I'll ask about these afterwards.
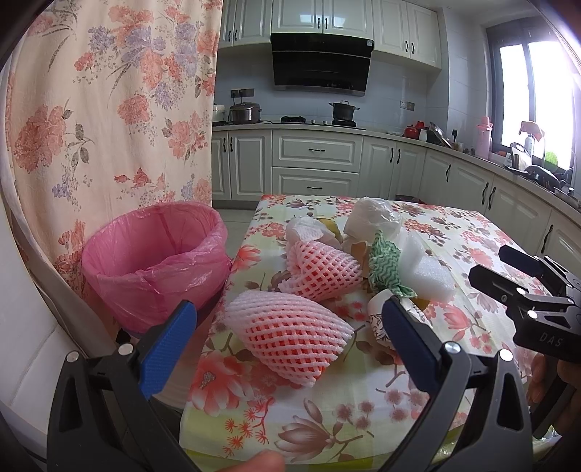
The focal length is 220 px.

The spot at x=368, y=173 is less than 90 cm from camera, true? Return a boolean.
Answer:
False
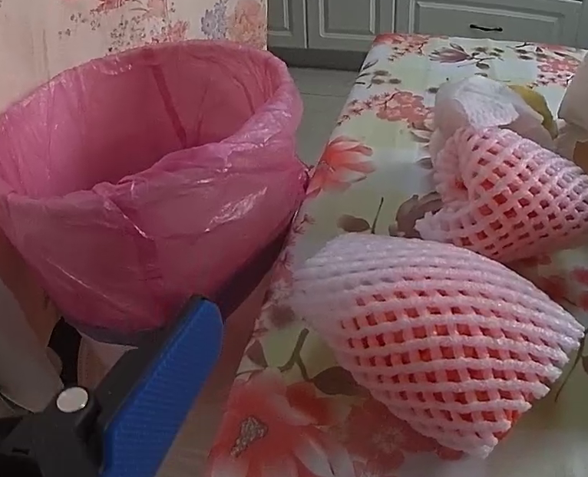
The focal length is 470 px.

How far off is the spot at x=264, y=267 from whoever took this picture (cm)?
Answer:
Roughly 30 cm.
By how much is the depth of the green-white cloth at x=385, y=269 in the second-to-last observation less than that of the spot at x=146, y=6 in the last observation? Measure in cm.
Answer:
21 cm.
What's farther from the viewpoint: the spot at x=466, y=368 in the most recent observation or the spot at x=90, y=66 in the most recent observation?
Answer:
The spot at x=90, y=66 in the most recent observation.
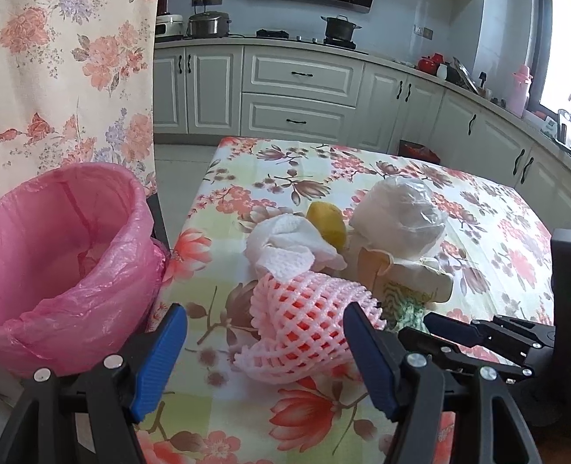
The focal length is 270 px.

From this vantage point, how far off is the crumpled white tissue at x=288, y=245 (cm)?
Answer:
Roughly 18 cm.
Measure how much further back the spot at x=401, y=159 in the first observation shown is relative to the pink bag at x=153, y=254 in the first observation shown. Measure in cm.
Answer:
Roughly 124 cm.
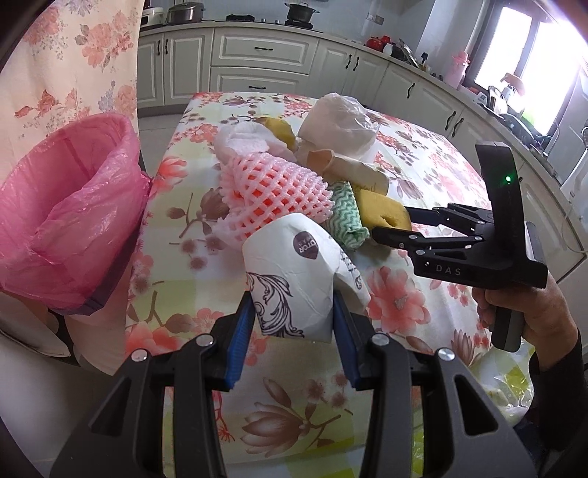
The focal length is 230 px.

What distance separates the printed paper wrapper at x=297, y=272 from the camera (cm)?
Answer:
Roughly 11 cm.
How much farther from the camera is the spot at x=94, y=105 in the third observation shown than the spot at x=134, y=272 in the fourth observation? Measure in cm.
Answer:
19 cm.
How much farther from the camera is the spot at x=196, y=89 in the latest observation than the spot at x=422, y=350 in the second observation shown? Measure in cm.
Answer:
116 cm.
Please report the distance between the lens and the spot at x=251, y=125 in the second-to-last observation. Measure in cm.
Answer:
Roughly 170 cm.
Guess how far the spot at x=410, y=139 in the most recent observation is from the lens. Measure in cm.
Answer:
Roughly 48 cm.
